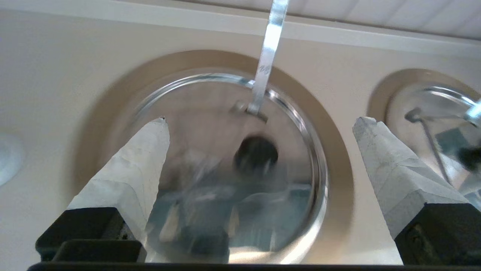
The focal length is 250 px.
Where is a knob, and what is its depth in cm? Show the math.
Position in the image: (256, 154)
Opposite edges: (246, 175), (267, 138)
Size in pixels = sqrt((267 - 246)**2 + (175 - 138)**2) = 43 px
Actual size ~ 5.3 cm
Distance from the camera = focal length * actual size / size in pixels = 250 * 5.3 / 43 = 30.8 cm
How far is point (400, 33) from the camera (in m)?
0.39
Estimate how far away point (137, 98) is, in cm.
27.8
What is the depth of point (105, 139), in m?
0.26
